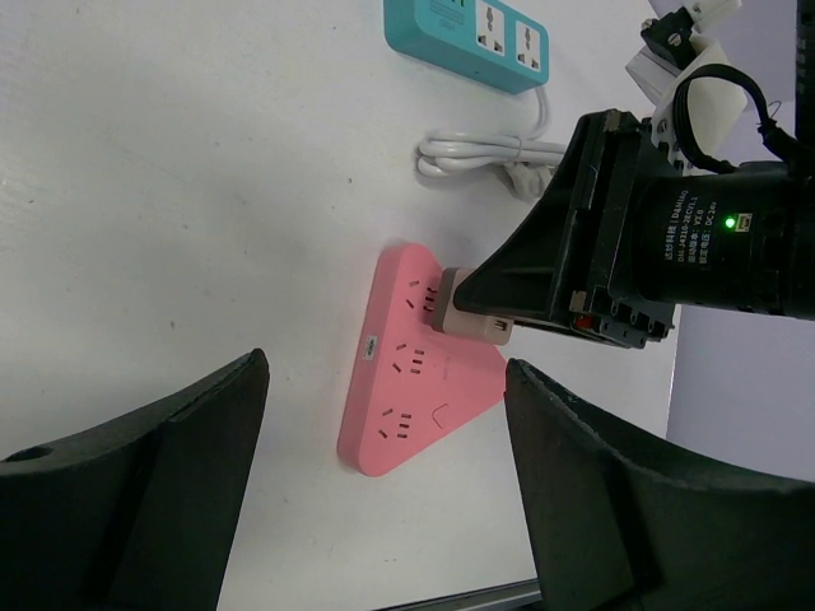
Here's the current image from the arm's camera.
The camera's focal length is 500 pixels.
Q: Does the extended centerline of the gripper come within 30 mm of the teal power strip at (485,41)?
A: no
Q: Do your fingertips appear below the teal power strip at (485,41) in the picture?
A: Yes.
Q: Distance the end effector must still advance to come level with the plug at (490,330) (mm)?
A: 98 mm.
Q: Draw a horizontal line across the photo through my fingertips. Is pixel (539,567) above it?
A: No.
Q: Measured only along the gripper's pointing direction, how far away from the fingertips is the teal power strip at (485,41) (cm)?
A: Looks like 30 cm.
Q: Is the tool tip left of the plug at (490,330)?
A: yes
